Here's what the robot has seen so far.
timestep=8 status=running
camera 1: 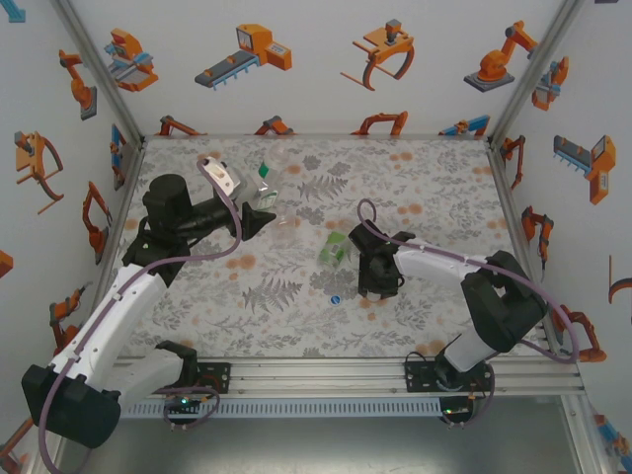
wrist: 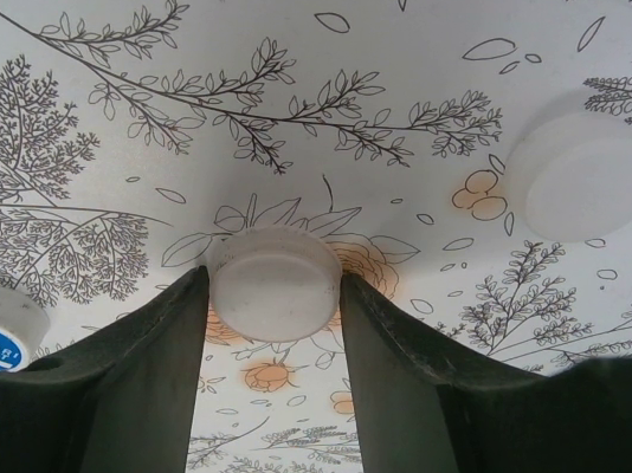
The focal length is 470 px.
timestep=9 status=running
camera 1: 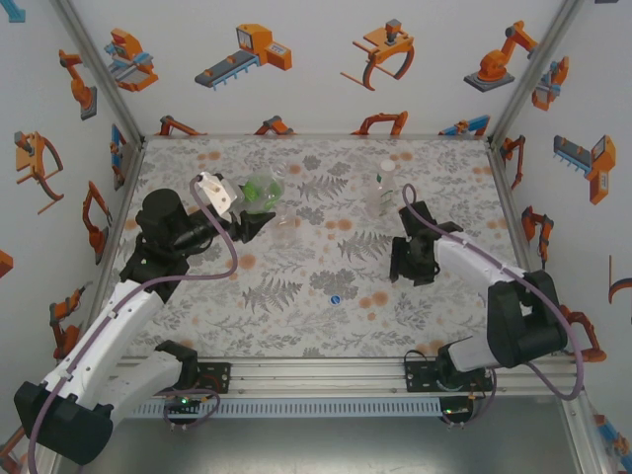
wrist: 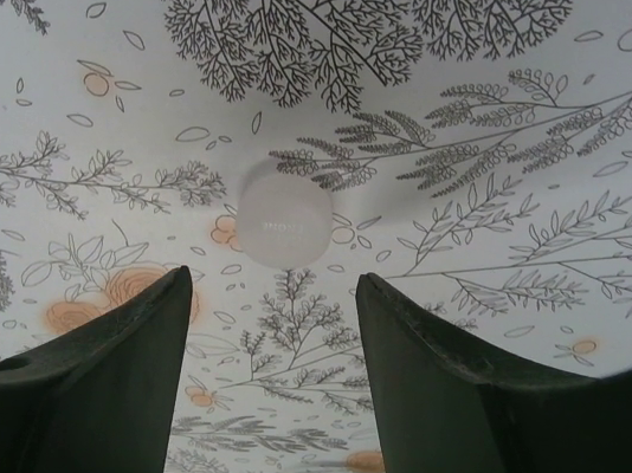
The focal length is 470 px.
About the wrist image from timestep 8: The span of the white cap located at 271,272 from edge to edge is 3.8 centimeters.
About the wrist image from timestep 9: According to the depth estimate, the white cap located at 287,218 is 16.2 centimeters from the camera.
